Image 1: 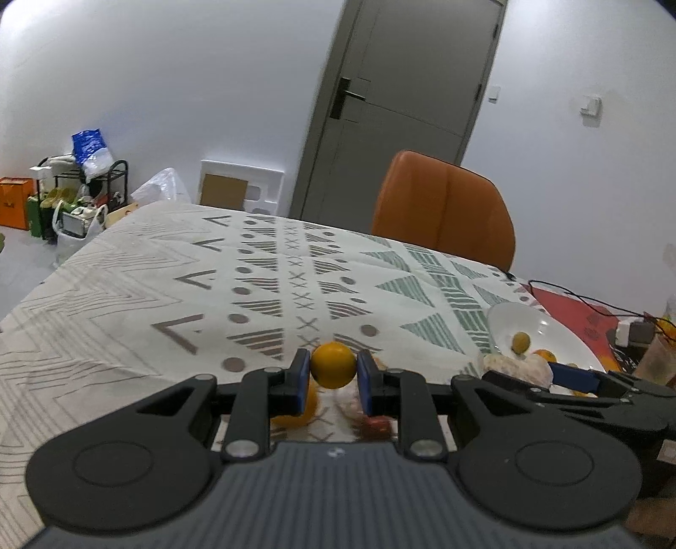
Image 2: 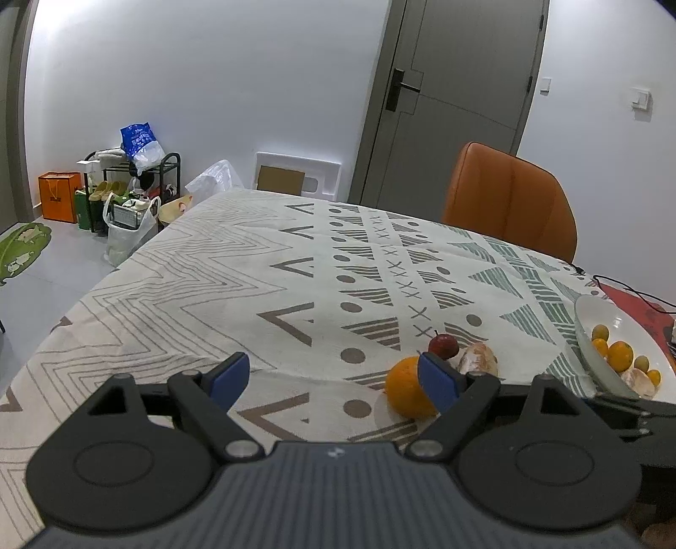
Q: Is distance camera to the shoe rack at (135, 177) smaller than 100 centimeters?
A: no
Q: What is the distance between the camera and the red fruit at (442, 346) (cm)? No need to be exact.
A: roughly 23 centimeters
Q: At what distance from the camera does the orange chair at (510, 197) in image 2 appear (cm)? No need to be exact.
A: roughly 76 centimeters
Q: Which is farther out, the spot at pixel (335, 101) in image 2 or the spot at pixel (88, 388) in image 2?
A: the spot at pixel (335, 101) in image 2
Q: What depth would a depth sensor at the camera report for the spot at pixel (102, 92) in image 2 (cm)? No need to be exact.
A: roughly 128 centimeters
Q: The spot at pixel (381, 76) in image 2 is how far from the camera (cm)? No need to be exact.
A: roughly 134 centimeters
